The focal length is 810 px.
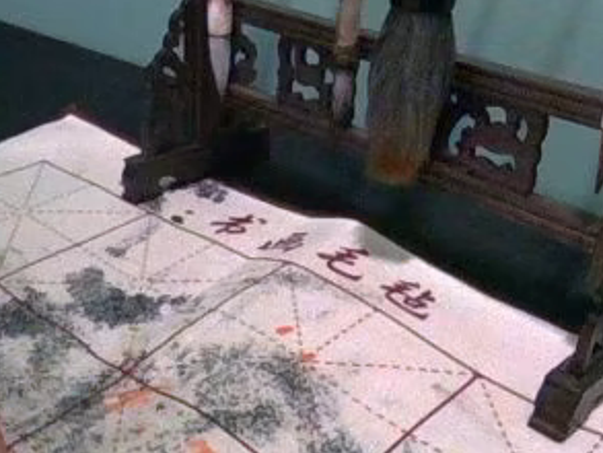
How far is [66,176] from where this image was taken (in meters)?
0.469

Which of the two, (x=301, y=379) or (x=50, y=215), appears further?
(x=50, y=215)

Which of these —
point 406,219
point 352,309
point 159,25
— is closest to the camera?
point 352,309

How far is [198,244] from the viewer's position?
1.333ft

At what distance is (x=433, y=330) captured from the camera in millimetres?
345

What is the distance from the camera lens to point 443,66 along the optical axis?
32.3cm

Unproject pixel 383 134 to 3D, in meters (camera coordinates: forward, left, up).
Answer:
(0.336, -0.032, 0.036)

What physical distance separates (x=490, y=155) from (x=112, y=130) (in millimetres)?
270

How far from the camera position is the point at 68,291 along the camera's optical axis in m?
0.364

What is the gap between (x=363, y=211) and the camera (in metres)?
0.441

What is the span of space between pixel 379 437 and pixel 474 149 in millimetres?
129

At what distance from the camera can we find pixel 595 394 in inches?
11.86

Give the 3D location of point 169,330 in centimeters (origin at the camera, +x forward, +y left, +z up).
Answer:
(33.7, 5.6, -4.4)

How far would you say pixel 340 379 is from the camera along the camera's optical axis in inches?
12.32

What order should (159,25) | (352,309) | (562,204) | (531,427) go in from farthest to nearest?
(159,25) > (352,309) > (562,204) > (531,427)

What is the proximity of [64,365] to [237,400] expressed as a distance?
0.076 metres

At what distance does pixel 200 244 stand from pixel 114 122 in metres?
0.176

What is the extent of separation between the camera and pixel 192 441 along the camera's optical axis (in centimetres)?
27.8

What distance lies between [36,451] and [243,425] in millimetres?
75

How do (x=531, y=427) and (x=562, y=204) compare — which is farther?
(x=562, y=204)

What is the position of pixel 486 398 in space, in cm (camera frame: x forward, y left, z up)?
(31.2, -6.9, -6.5)

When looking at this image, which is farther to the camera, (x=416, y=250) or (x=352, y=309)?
(x=416, y=250)

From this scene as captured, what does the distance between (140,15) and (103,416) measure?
41.8 cm
